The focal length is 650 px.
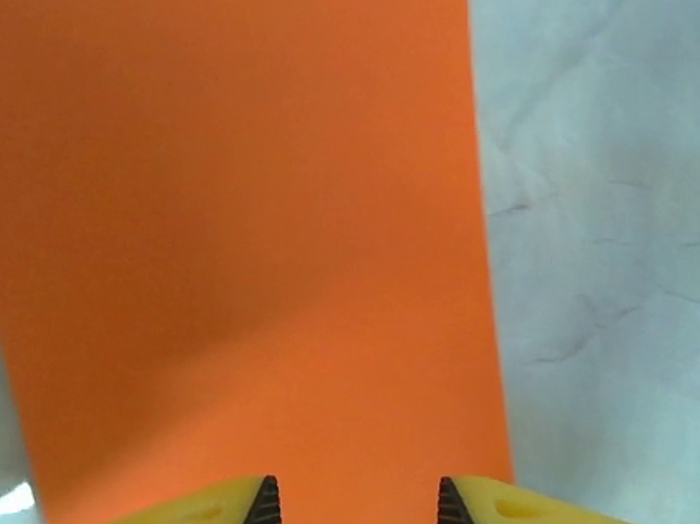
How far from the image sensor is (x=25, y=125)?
0.291ft

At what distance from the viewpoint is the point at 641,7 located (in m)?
0.174

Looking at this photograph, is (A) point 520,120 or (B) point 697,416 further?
(B) point 697,416

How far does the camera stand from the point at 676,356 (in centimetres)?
23.0

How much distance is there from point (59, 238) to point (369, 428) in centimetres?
7.7

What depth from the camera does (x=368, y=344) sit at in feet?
0.444

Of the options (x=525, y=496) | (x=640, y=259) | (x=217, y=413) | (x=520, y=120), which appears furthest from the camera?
(x=640, y=259)

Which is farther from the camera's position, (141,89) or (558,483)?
(558,483)

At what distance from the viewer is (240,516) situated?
0.248 feet

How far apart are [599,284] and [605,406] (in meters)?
0.044

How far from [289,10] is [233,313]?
0.053 m

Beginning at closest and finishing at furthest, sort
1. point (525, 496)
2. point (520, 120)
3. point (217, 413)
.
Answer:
1. point (525, 496)
2. point (217, 413)
3. point (520, 120)

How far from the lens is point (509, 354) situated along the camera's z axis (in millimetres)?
168

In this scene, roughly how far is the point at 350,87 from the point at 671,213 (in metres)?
0.136

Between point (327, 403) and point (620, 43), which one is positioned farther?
point (620, 43)

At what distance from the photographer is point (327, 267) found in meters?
0.125

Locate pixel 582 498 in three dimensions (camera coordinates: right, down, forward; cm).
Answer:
(7.6, 7.7, 20.8)

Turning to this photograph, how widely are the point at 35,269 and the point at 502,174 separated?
0.103m

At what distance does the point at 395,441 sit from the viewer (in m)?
0.147

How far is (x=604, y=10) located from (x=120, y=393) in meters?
0.146

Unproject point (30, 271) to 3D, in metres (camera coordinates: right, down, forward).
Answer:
(-0.046, 0.001, 0.093)

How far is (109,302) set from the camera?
0.101 m

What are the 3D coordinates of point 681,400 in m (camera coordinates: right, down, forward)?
(0.125, 0.052, 0.241)
